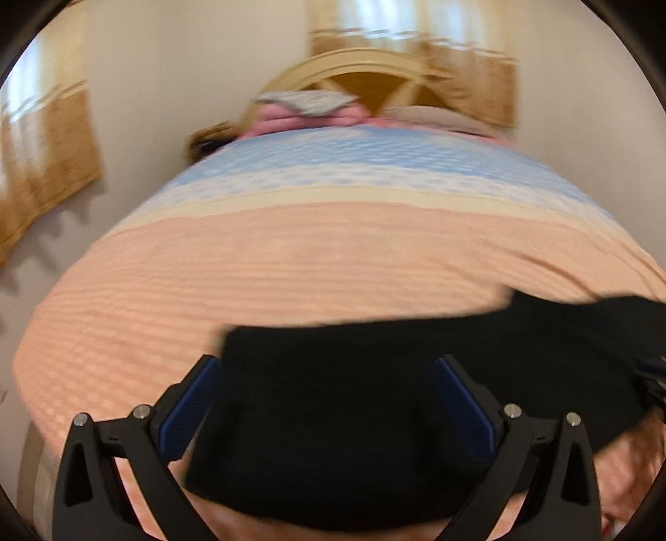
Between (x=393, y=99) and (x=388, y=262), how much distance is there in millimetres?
1625

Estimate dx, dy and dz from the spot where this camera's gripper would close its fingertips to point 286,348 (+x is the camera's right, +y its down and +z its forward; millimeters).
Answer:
(-26, 8, 38)

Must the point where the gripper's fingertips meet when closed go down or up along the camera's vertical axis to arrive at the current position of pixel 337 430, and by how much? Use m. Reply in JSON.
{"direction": "down", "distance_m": 0.047}

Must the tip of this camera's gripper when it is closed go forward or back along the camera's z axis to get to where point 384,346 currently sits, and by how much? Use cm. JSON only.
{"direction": "forward", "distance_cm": 3.7}

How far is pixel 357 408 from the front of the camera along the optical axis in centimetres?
13.6

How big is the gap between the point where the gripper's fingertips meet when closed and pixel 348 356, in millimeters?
37

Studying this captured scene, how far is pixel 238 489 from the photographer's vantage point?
0.335 feet

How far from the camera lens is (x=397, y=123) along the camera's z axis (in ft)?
3.919

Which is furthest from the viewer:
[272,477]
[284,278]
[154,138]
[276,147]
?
[154,138]

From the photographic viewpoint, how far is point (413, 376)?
0.483 ft

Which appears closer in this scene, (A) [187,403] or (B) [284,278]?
(A) [187,403]

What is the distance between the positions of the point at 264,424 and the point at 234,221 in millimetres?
316

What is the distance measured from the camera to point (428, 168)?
53.3cm

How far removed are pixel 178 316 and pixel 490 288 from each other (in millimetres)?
317

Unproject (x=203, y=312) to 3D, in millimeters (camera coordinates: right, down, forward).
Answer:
(-116, 27, 225)

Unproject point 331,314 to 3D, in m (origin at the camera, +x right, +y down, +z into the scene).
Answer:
(0.006, 0.025, 0.218)

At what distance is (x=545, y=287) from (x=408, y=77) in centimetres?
169.1

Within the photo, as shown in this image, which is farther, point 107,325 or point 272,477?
point 107,325

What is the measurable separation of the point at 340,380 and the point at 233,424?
7.1cm

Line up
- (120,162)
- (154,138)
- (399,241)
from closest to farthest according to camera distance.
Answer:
(399,241) → (120,162) → (154,138)

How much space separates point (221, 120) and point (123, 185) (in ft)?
2.776

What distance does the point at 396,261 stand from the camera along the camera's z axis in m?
0.271

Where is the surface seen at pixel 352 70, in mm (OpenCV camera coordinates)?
(176, -1374, 1214)

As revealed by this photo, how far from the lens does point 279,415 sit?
134mm

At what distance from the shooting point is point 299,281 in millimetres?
254

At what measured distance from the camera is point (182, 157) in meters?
1.522

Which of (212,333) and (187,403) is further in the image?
(212,333)
